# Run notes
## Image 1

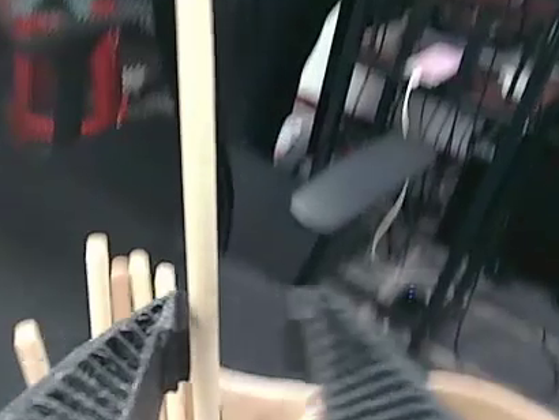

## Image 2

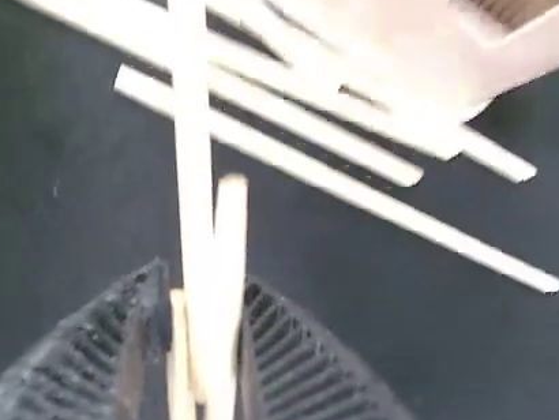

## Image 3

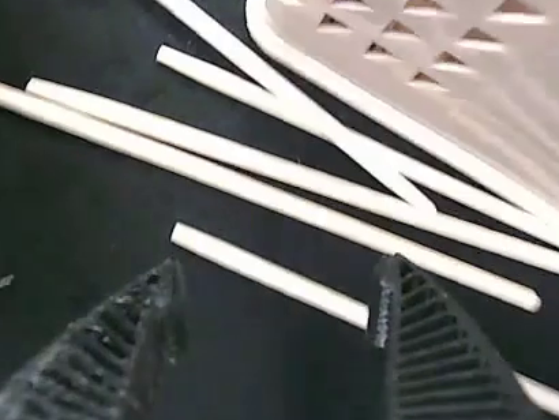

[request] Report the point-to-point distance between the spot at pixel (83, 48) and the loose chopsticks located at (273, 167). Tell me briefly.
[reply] Straight line: 3.0in.
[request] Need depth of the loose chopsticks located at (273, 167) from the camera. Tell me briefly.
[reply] Maybe 8.2in.
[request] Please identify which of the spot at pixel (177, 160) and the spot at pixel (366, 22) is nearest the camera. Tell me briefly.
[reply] The spot at pixel (366, 22) is nearer the lens.
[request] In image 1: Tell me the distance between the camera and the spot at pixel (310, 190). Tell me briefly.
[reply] Estimated at 27.0in.
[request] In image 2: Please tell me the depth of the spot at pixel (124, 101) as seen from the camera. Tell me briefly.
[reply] The depth is 8.9in.
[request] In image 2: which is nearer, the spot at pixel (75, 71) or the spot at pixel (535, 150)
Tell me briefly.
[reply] The spot at pixel (75, 71) is closest.
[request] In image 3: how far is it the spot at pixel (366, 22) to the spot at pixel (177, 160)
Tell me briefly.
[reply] Around 2.9in, point to point.
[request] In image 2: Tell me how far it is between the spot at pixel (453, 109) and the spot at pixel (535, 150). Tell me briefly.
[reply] Straight line: 1.6in.
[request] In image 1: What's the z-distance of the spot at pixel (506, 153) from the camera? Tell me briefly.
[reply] I'd estimate 43.8in.
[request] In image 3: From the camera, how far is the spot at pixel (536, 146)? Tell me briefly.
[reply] Looks like 7.4in.
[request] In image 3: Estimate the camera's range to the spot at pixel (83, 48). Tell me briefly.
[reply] Around 8.1in.
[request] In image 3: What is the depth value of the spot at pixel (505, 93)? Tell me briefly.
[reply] 6.7in, roughly.
